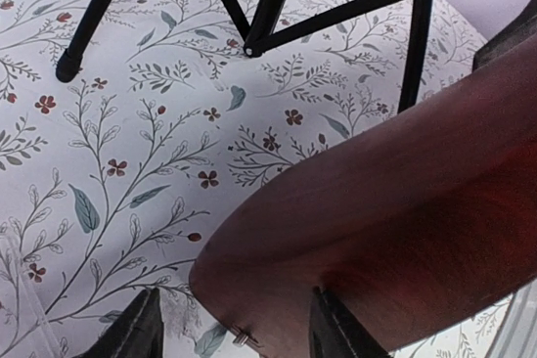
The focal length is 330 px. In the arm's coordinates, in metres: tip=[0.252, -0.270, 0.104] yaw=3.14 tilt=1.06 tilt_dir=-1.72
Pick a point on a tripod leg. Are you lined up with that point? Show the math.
Tripod leg: pixel (67, 67)
Where the gripper would land if it went straight down: (193, 319)
Error right in the image ≈ -0.109 m
Error up in the image ≈ 0.160 m
Image right, in the arm's axes = (cos(yaw), sin(yaw)) = (cos(3.14), sin(3.14)) = (-1.000, 0.002)
Image up, in the arm's axes = (-sin(yaw), cos(yaw)) = (-0.002, -1.000)
Move = error right * image right + error up * image up = -0.109 * (-1.000, 0.002) + 0.160 * (-0.002, -1.000) = (0.109, -0.160) m
Target = tip + move = (0.252, -0.270) + (0.109, -0.160) = (0.361, -0.430) m
Distance to move = sqrt(0.109^2 + (-0.160)^2) = 0.194 m
Lined up (within 0.02 m)? 0.194 >= 0.02, so no
